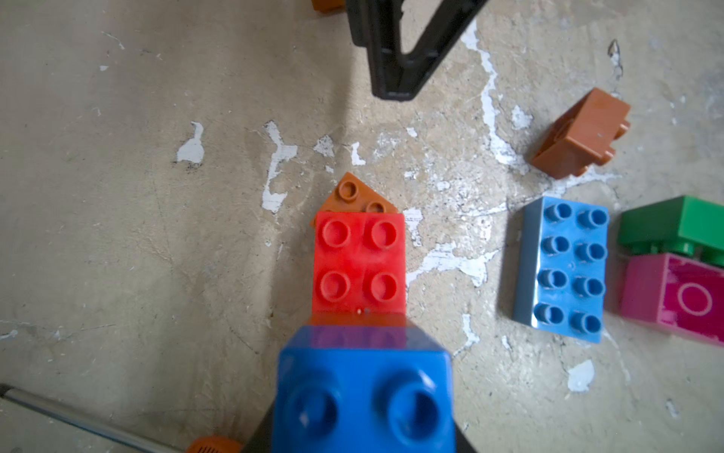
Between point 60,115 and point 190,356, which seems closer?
point 190,356

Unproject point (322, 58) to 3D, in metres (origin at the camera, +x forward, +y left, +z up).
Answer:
(0.185, 0.027, 0.112)

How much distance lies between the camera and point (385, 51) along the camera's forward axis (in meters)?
0.081

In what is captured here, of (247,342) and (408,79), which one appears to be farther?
(247,342)

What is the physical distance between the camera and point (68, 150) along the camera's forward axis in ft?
0.635

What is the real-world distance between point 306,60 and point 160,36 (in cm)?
12.7

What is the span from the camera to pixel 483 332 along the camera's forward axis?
0.142m

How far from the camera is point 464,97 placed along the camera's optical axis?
0.169 metres

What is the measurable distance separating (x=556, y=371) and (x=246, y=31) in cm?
29.5

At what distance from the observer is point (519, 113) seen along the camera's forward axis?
0.163 m

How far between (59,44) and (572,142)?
387mm

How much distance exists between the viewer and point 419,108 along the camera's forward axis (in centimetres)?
17.1

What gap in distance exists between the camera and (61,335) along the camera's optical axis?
16.7 centimetres

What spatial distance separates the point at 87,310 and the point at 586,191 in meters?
0.324

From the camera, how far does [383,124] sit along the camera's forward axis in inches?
6.74

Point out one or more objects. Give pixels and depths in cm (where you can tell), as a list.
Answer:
- red brick (359,267): 8.5 cm
- blue brick (364,393)

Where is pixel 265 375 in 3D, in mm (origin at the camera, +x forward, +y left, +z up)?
(150, 56, -85)

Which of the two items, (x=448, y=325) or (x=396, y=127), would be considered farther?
(x=396, y=127)
